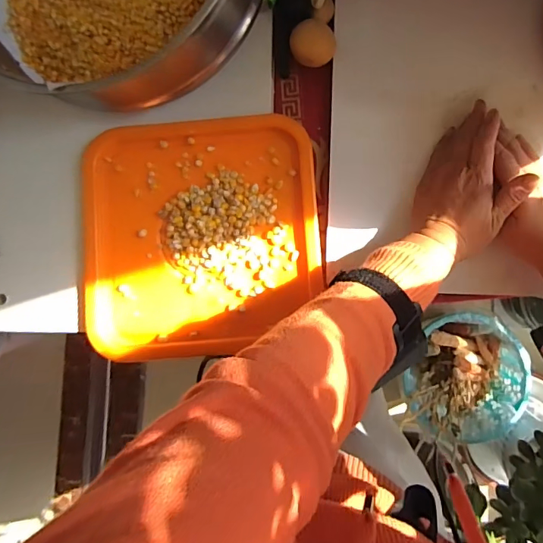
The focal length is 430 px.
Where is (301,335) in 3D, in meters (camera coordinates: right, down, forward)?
(0.022, 0.039, 0.289)

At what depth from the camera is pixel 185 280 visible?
0.479m

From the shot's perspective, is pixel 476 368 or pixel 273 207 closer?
pixel 273 207

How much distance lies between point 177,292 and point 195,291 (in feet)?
0.063

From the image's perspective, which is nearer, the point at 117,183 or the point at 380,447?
the point at 117,183

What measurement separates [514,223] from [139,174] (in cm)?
38.4

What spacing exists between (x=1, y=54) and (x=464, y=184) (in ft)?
1.538

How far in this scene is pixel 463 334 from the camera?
1040 millimetres

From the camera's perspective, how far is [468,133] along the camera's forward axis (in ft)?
1.262

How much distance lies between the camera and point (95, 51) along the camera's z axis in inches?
17.35

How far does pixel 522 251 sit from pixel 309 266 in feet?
0.676

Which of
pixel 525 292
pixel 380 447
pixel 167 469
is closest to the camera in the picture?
pixel 167 469

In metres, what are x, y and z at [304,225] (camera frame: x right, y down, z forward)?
(0.037, -0.049, 0.445)

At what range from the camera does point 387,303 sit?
0.329 metres

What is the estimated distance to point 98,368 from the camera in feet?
4.646

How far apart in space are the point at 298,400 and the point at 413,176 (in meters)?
0.277

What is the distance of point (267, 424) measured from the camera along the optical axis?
9.50 inches

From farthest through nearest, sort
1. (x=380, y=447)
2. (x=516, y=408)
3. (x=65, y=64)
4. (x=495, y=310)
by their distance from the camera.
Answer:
1. (x=495, y=310)
2. (x=516, y=408)
3. (x=380, y=447)
4. (x=65, y=64)

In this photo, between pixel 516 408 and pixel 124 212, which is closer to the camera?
pixel 124 212

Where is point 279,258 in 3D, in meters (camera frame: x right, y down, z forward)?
(0.012, -0.017, 0.457)

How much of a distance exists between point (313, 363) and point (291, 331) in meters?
0.026

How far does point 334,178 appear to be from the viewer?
1.478ft

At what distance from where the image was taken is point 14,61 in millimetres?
472
